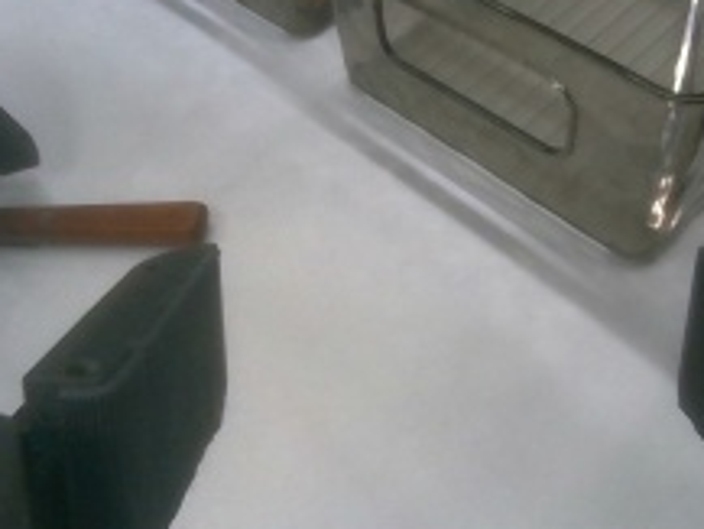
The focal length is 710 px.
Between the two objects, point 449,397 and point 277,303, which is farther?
point 277,303

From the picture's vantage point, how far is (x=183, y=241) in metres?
0.260

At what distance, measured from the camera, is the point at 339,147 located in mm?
280

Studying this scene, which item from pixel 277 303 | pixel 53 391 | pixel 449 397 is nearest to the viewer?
pixel 53 391

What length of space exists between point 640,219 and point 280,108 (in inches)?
6.12

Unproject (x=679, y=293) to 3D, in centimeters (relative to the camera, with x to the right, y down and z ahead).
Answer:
(10.6, 0.9, 22.2)

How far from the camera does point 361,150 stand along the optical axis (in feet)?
0.911

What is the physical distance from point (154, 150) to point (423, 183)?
0.375 feet

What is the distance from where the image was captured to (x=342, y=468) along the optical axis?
0.209 metres

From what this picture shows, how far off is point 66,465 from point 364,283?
17.9cm

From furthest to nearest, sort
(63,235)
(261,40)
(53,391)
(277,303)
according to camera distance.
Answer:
(261,40) → (63,235) → (277,303) → (53,391)

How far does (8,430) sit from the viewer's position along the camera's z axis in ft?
0.217

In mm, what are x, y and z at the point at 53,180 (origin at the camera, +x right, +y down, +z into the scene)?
(-122, -35, 294)

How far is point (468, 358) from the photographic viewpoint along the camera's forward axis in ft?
0.728

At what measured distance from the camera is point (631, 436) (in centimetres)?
20.0

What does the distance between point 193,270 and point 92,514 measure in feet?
0.101

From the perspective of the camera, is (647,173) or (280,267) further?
(280,267)

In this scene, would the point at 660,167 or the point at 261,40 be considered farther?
the point at 261,40

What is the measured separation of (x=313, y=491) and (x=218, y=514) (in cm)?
2.8

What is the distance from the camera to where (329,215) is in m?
0.261

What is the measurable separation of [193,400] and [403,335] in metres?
0.149

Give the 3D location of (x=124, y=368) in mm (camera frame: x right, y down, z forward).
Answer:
(-22, 10, 70)

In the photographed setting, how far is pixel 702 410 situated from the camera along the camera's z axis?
9.1 cm
